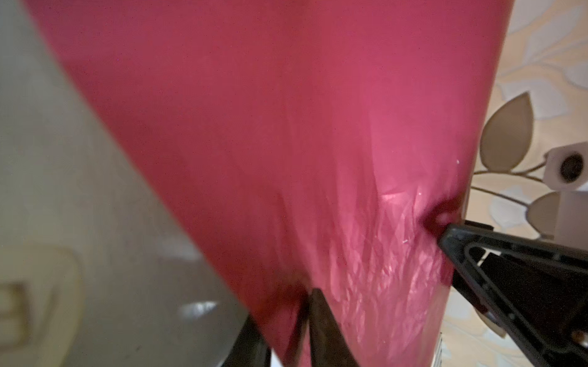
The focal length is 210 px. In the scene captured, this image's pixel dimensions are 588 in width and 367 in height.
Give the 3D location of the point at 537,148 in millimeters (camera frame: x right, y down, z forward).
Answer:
(348, -47, 302)

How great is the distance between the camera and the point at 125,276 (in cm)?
6.0

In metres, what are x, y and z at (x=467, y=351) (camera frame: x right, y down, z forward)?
(0.362, 0.329, 0.441)

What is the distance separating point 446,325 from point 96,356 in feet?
1.977

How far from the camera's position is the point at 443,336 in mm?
466

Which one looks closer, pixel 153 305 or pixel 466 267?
pixel 153 305

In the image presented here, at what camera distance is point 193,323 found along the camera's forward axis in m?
0.075

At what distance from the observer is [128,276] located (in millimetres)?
61

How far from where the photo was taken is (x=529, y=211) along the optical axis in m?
0.325

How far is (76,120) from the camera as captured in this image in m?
0.051

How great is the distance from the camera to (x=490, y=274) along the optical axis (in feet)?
0.469

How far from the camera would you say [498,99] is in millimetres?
314

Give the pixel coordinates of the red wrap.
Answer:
[284,125]

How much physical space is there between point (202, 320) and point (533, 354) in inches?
7.22

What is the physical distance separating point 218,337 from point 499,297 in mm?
172

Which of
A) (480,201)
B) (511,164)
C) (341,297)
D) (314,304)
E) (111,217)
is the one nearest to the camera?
(111,217)

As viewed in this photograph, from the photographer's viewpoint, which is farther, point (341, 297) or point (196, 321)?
point (341, 297)

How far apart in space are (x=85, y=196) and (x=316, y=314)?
0.255 feet
